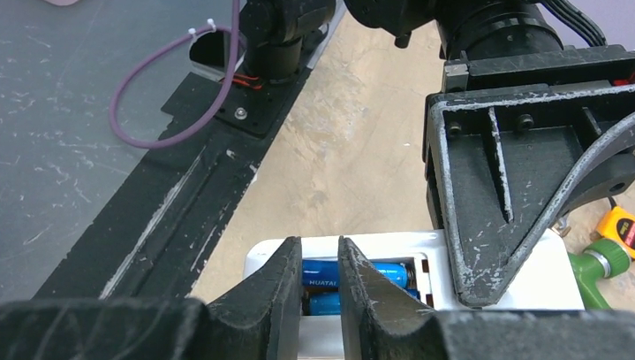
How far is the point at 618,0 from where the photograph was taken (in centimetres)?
53.2

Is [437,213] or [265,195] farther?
[265,195]

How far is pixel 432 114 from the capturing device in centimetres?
16.1

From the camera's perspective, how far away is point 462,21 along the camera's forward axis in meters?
0.215

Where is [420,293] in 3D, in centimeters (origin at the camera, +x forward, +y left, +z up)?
(14.3, -3.9, -4.2)

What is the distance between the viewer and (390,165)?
1.433 ft

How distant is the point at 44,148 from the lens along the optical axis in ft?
1.237

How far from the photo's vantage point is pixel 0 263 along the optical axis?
1.053ft

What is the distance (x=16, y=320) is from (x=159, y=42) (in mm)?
502

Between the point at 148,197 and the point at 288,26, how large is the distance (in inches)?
8.26

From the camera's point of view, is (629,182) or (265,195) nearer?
(629,182)

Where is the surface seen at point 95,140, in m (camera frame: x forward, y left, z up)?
(0.391, 0.224, 0.040)

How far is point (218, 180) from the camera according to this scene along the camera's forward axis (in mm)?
393

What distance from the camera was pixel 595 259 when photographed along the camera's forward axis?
38.8cm

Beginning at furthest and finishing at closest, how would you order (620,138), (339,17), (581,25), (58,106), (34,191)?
(339,17) > (58,106) > (34,191) > (581,25) > (620,138)

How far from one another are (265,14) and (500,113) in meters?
0.264

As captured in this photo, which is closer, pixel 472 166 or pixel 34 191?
pixel 472 166

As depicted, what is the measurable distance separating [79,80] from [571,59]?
0.458m

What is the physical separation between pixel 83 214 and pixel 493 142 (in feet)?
1.149

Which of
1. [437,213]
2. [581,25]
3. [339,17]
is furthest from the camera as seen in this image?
[339,17]

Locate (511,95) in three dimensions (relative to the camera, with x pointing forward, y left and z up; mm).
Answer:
(157, -81, 35)

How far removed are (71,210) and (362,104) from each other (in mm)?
330

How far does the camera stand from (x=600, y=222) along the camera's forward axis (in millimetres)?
440
